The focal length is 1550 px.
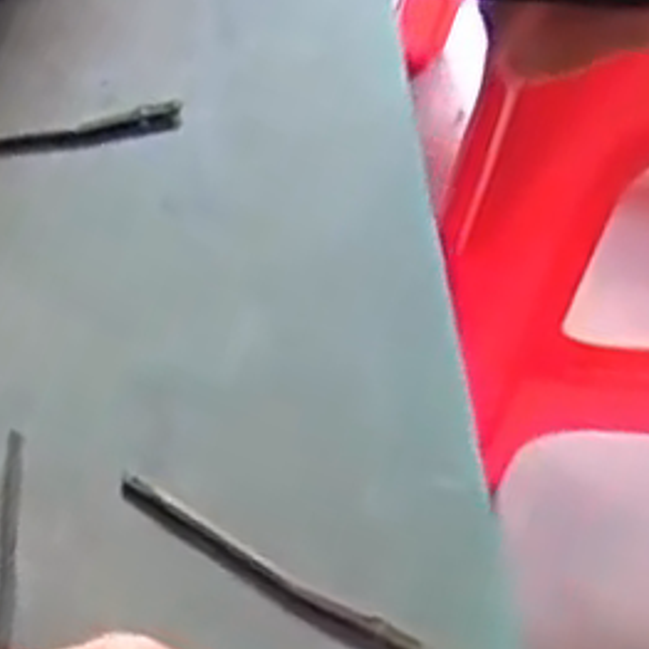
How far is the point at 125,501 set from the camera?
0.461 meters

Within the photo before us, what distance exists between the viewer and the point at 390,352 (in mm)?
489

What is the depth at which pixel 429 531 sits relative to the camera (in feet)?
1.543

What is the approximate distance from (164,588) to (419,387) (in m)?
0.099

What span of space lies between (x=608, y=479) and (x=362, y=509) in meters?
0.680

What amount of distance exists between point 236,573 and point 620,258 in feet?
2.901

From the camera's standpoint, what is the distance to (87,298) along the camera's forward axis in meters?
0.493

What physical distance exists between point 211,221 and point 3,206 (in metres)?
0.068

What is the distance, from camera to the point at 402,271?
0.498 metres

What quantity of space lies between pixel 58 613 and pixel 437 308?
0.480ft

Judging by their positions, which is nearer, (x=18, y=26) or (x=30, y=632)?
(x=30, y=632)

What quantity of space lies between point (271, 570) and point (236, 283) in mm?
95

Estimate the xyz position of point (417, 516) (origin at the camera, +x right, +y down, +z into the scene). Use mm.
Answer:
(27, 56, 472)

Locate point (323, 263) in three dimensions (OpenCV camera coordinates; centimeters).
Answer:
(0.0, -2.0, 50.1)

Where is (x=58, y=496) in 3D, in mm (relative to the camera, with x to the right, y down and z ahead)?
(-79, 51, 463)

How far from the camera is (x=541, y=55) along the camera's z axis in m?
0.815

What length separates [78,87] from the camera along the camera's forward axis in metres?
0.531

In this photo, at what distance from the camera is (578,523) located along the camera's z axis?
1126 mm

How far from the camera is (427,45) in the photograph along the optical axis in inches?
53.28
